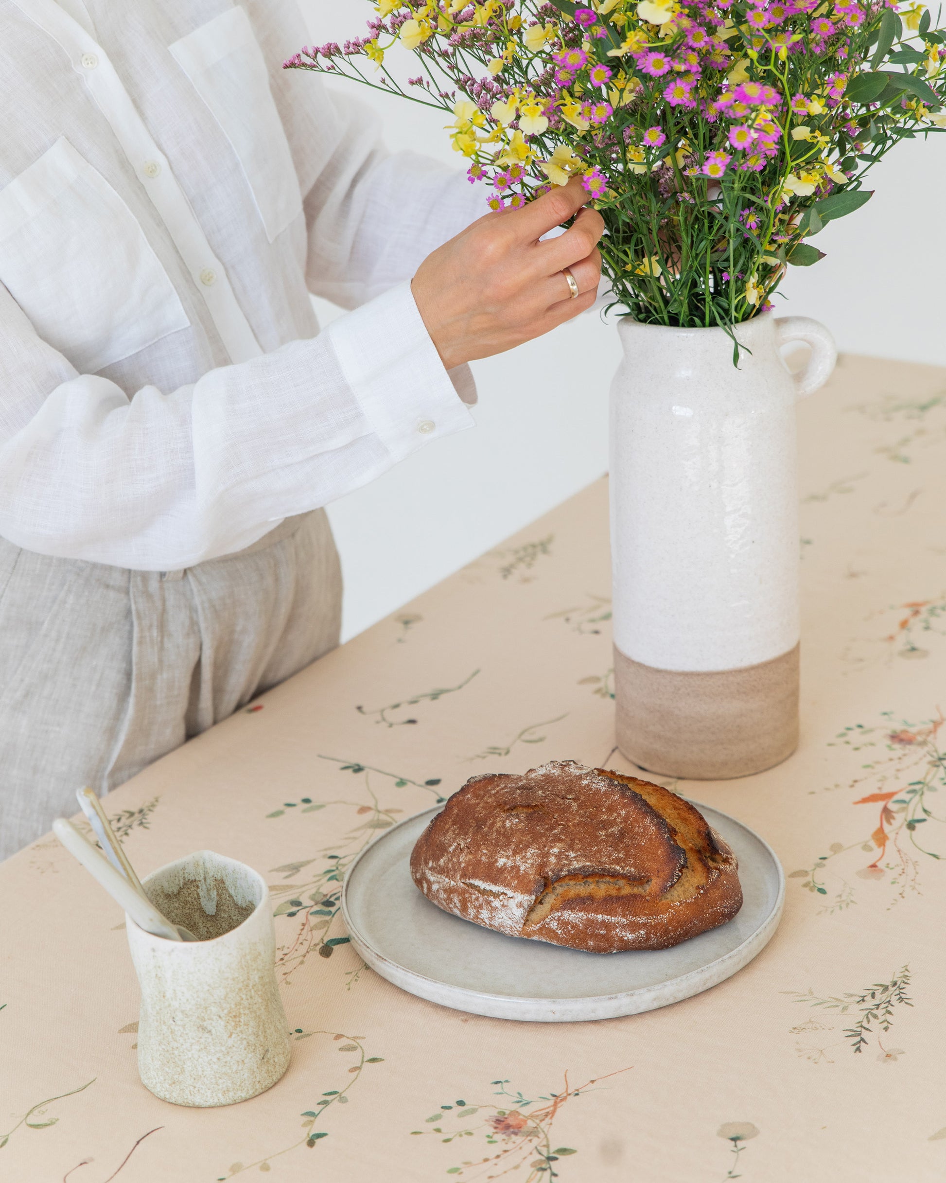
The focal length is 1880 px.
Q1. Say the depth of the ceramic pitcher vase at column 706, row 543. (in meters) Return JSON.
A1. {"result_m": 1.244}

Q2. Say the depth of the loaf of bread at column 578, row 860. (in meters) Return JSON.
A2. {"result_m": 1.089}

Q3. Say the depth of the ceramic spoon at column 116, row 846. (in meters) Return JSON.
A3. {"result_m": 1.006}

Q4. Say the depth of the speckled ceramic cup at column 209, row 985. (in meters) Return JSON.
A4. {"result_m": 0.988}

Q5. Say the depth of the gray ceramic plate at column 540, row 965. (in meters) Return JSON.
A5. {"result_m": 1.088}

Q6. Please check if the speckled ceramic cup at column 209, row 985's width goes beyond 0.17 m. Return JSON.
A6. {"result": false}

